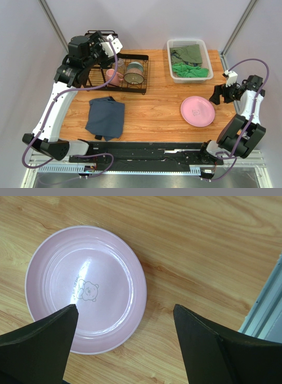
[request] How far is the metal rail @ (270, 301) in front of your fingers, counting only the gripper's forward direction? In millimetres, please.
[reply] 66 millimeters.
[request] Right or left: which way to slide the gripper toward the metal rail @ (270, 301)?
[reply] Right.
